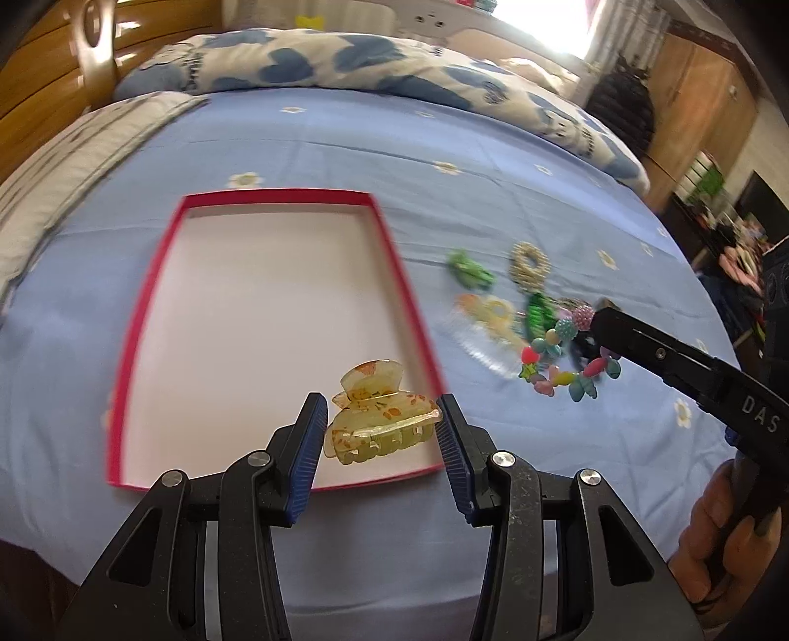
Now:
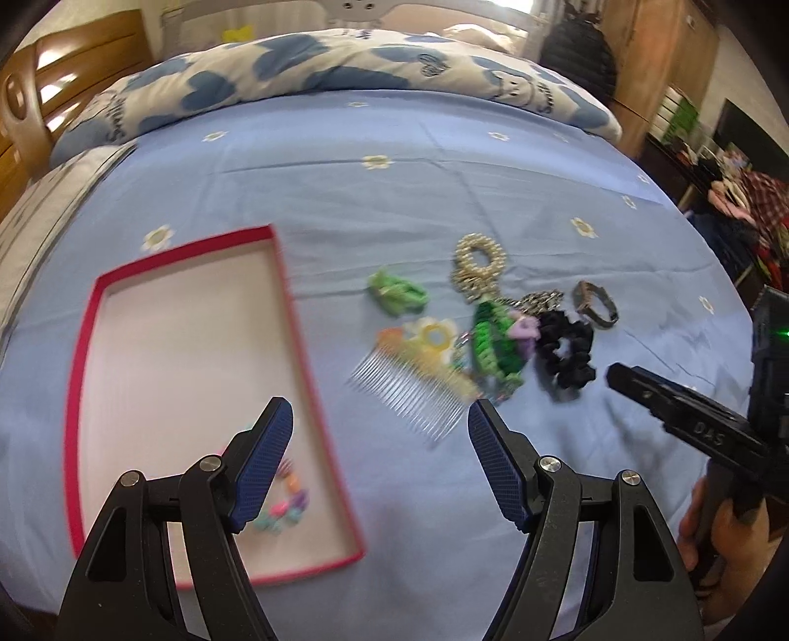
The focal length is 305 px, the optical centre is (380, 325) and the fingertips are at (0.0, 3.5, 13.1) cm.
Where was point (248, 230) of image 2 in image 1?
[347, 192]
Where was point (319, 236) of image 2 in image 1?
[404, 215]
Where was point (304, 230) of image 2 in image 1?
[391, 206]
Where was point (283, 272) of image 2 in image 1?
[385, 232]
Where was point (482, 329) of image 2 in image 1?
[536, 311]
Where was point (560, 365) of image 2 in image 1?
[591, 351]
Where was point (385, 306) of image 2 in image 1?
[462, 279]
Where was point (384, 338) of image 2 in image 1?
[461, 301]
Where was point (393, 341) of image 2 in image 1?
[471, 304]
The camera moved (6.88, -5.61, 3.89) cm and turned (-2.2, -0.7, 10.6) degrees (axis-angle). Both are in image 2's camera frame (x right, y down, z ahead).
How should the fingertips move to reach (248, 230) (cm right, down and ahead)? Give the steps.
Same point in image 1: (347, 192)
Lens distortion: too large to triangulate
Depth by eye ~ 26.8 cm
Right of the camera ~ -13.0 cm
Down from the camera ~ -9.3 cm
Offset = (right, down, depth) - fingertips = (-13.0, -9.3, 26.8) - (0.0, 3.5, 13.1) = (-13.0, -12.8, 13.7) cm
Would the fingertips close on that exact spot? no
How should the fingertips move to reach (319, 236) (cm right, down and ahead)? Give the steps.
Same point in image 1: (404, 215)
Lens distortion: small
Without the rotation = (404, 215) rotated by (2.2, 0.7, -10.6) degrees = (386, 199)
Parallax in x = 386 - 319 = 67 px
Pixels from centre = 386 - 380 = 6 px
Depth = (focal length * move right - pixels from centre * move ahead) / parallax = (305 * 6.88 - 6 * 3.89) / 67 = (2098.4 - 23.34) / 67 = 2075.06 / 67 = 31.0 cm
Right of the camera ~ -6.5 cm
Down from the camera ~ -9.4 cm
Offset = (right, down, depth) - fingertips = (-6.5, -9.4, 31.0) - (0.0, 3.5, 13.1) = (-6.5, -12.9, 17.9) cm
Would the fingertips close on that exact spot? no
